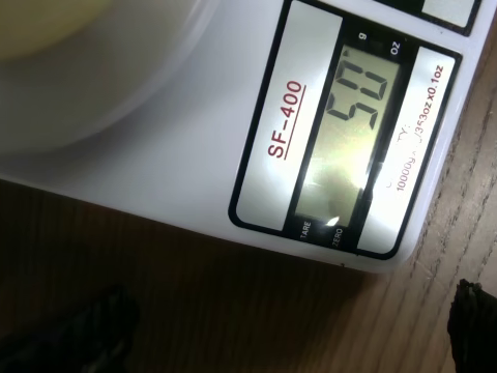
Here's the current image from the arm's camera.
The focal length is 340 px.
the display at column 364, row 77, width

0.7 inches

